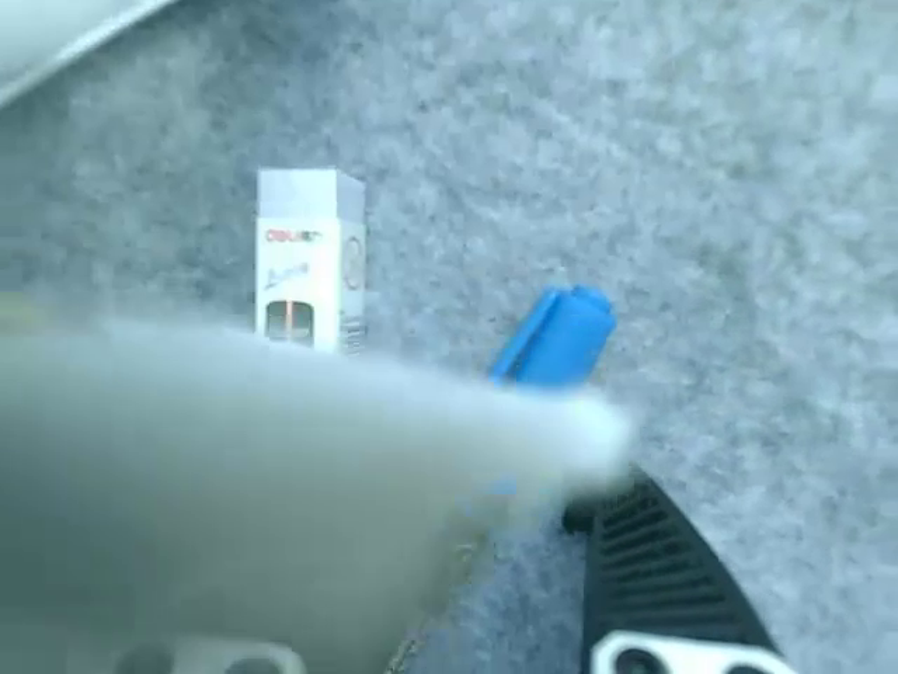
Please tell me how long the small white box is. In centimeters, please. Just the number. Answer: 3.1
Can you estimate how wide the small white box actually is, in centimeters? Just the number. Answer: 2.0
